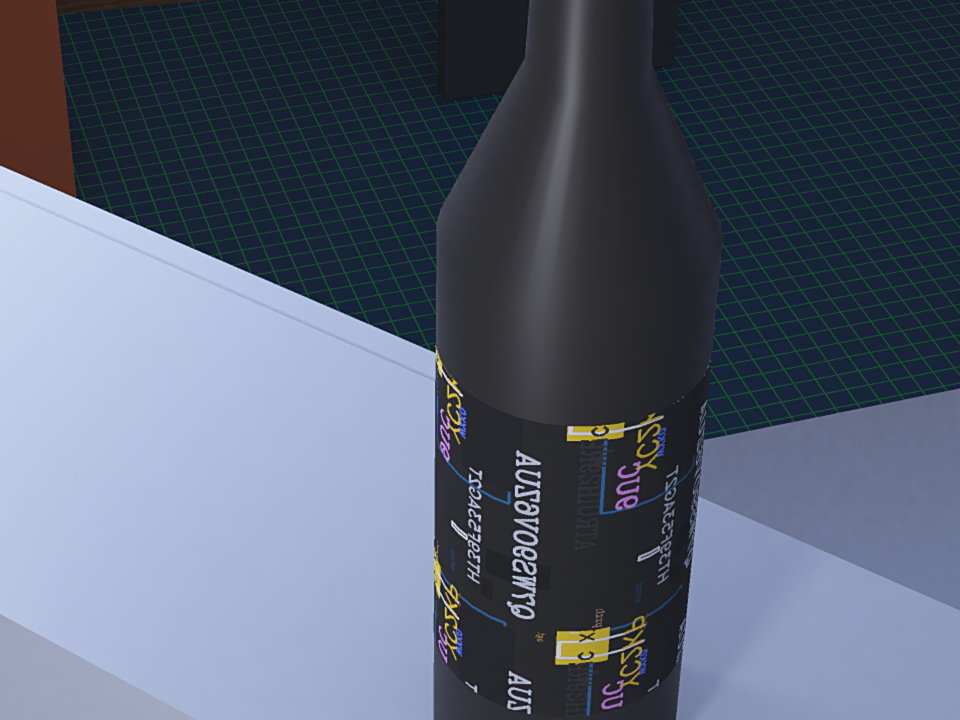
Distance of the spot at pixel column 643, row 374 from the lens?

Approx. 61.6 centimeters

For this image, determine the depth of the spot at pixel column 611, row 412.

Approx. 62.0 centimeters

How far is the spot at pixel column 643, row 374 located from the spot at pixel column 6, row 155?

Approx. 281.4 centimeters

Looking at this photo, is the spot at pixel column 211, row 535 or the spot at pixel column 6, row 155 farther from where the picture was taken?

The spot at pixel column 6, row 155

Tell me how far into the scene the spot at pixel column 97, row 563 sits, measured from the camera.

Approx. 79.6 centimeters

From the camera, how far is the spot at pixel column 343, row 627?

Approx. 77.4 centimeters

